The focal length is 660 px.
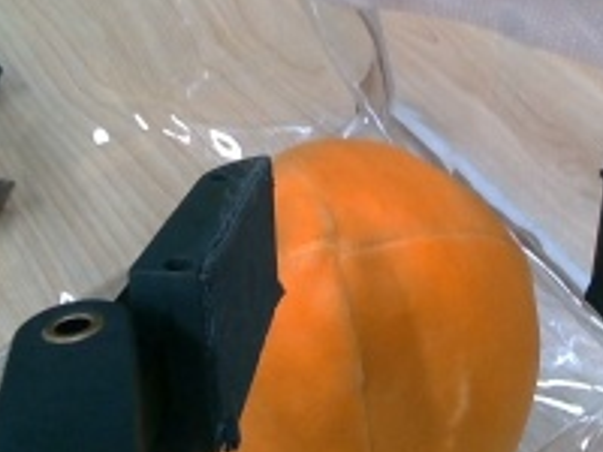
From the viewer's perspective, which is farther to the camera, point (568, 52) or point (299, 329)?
point (568, 52)

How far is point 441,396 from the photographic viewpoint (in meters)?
0.154

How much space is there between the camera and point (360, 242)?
0.506 feet

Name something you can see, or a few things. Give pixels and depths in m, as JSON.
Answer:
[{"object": "ball", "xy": [378, 339], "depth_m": 0.147}]

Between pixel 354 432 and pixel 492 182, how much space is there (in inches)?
7.48

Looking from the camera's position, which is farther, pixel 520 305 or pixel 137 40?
pixel 137 40

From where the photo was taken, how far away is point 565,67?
1.091ft

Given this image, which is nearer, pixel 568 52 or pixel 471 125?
pixel 568 52

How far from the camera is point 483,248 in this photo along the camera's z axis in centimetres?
16.8

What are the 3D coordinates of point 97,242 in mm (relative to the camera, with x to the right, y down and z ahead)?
(-94, 7, 324)

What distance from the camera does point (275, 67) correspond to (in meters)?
0.356

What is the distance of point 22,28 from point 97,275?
0.567 ft

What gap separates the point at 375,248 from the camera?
0.504 ft

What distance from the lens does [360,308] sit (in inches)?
5.79

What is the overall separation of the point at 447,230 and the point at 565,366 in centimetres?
13.6

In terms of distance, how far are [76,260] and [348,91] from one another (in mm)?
156

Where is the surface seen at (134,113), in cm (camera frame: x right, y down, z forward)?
(-8.6, -6.0, 35.5)

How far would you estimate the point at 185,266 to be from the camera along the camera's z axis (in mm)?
76
